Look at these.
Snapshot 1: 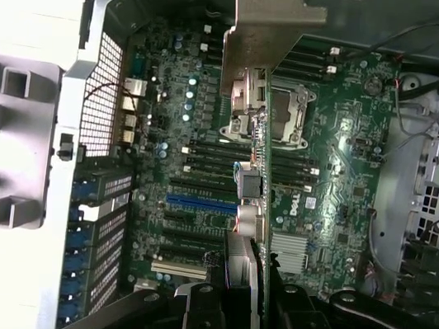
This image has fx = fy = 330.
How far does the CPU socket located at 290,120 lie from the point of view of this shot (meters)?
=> 0.375 m.
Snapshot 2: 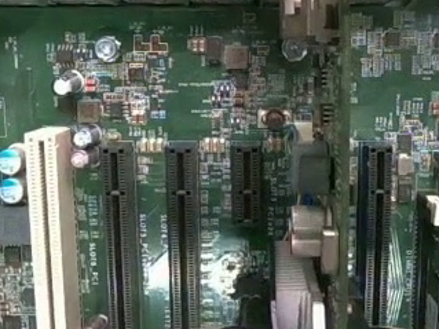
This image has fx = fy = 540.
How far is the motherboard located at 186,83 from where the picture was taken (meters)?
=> 0.172 m.
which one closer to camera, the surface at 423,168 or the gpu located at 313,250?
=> The gpu located at 313,250.
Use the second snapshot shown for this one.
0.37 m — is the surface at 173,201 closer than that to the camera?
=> Yes.
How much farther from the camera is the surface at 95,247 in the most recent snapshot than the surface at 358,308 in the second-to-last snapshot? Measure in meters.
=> 0.088 m.
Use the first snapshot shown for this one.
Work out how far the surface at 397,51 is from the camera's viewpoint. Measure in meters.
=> 0.369 m.
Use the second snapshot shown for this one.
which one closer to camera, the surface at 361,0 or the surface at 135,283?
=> The surface at 361,0.
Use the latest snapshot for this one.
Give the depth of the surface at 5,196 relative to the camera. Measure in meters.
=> 0.175 m.
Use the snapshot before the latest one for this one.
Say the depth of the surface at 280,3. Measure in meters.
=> 0.088 m.
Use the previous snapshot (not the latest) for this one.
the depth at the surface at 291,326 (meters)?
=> 0.084 m.
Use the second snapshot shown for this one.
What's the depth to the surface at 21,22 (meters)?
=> 0.173 m.
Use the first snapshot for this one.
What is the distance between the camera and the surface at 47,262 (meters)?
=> 0.238 m.
